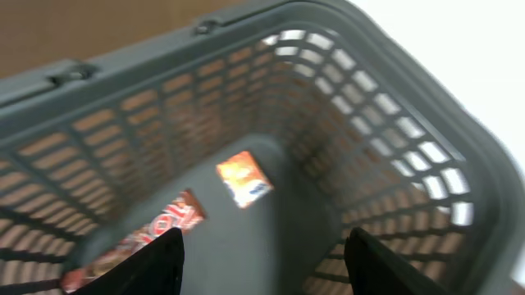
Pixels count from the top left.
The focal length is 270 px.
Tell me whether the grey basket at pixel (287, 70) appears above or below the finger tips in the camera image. above
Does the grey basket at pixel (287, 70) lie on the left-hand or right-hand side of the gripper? right
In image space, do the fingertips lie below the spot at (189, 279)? no
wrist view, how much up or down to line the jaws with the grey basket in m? up 0.011 meters
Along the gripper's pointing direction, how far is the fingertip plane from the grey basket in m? 0.278 meters
